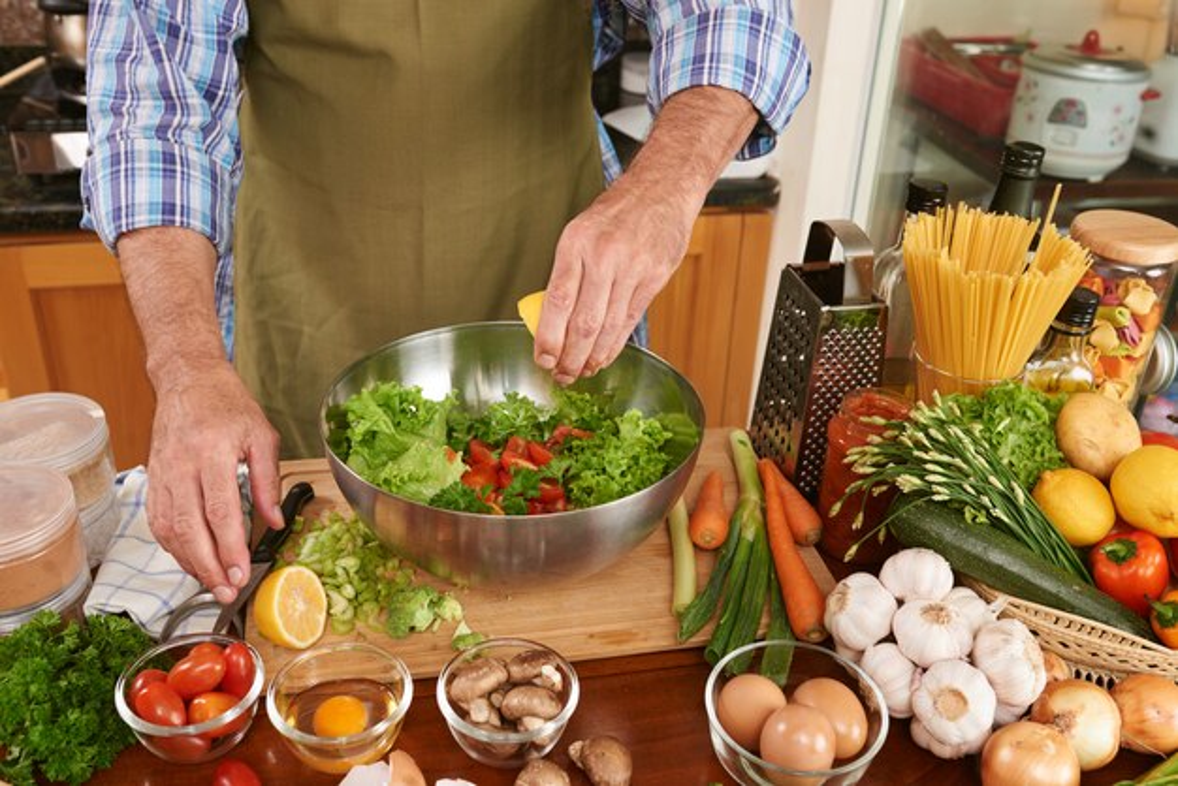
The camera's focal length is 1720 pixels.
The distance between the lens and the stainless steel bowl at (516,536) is 1.28 meters.
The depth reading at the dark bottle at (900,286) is 1.52 meters.
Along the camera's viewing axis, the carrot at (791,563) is 1.38 meters out.
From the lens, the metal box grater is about 1.42 meters away.
